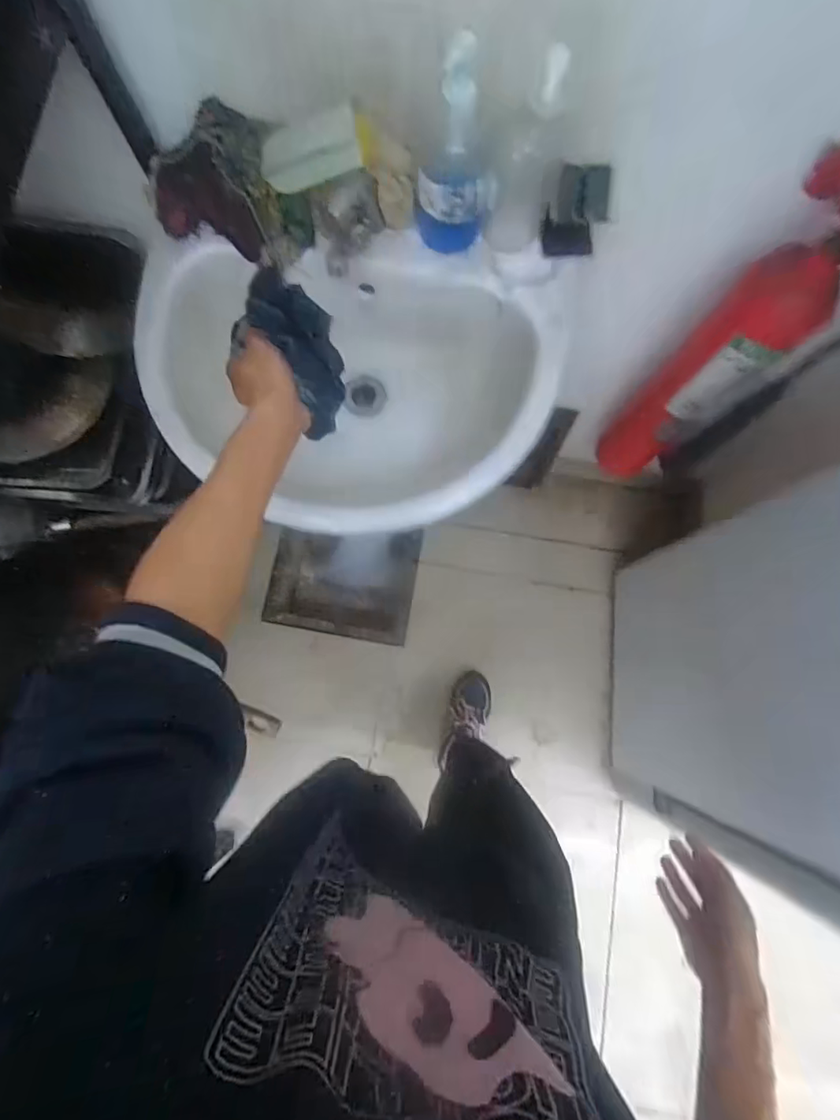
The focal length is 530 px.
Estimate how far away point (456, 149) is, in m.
0.517
